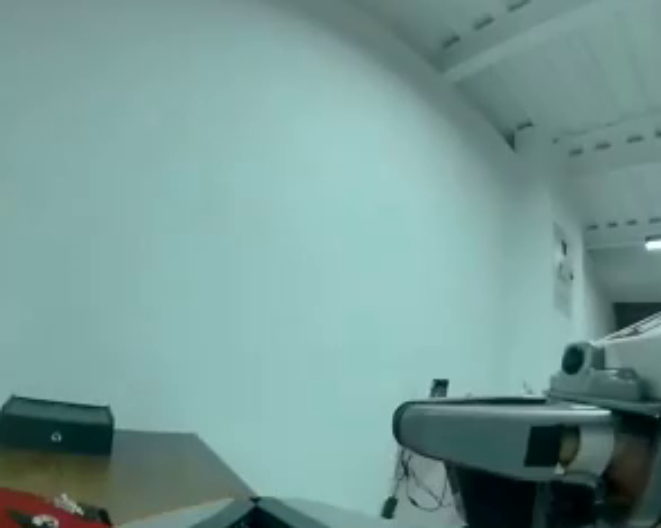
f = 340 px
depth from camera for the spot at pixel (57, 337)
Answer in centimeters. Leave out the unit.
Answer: 66.5
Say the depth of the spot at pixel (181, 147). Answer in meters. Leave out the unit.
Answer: 0.967
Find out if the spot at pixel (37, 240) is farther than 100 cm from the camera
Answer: no
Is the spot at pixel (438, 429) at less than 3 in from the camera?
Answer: no
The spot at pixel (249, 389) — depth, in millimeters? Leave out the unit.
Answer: 991
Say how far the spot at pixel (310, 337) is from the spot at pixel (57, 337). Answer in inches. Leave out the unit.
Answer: 31.6
